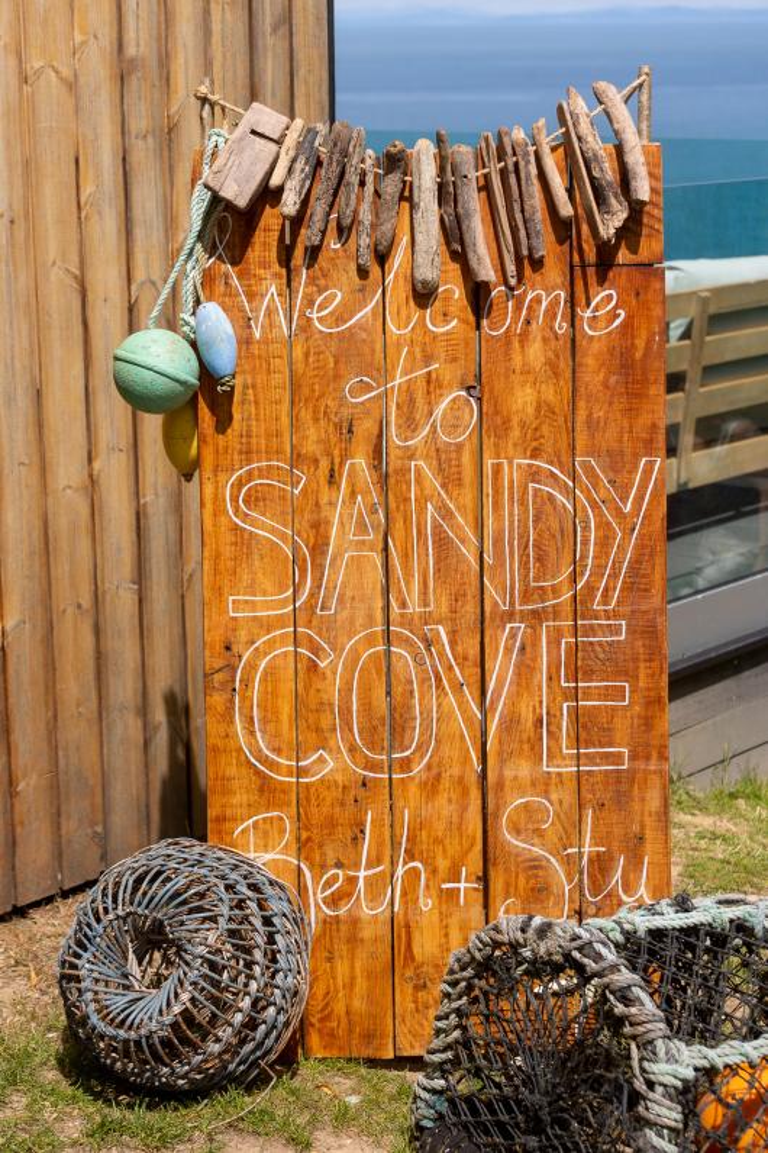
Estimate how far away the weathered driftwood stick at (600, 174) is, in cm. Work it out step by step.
Opposite edges: (570, 88), (614, 238)
True size ≈ 33.9 cm
Apparent size = √((614 − 570)² + (238 − 88)²) = 156 px
Focal length ≈ 1510 px
Distance = focal length × true size ÷ apparent size = 1510 × 33.9 ÷ 156 = 328.1 cm
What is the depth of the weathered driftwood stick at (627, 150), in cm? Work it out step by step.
Opposite edges: (605, 82), (647, 204)
True size ≈ 27.8 cm
Apparent size = √((647 − 605)² + (204 − 82)²) = 129 px
Distance = focal length × true size ÷ apparent size = 1510 × 27.8 ÷ 129 = 325.4 cm
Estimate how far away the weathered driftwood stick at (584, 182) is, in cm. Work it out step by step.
Opposite edges: (558, 102), (602, 245)
True size ≈ 32.4 cm
Apparent size = √((602 − 558)² + (245 − 102)²) = 150 px
Distance = focal length × true size ÷ apparent size = 1510 × 32.4 ÷ 150 = 326.2 cm
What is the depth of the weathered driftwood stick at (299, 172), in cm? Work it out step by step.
Opposite edges: (318, 125), (285, 219)
True size ≈ 21.7 cm
Apparent size = √((318 − 285)² + (219 − 125)²) = 100 px
Distance = focal length × true size ÷ apparent size = 1510 × 21.7 ÷ 100 = 327.7 cm
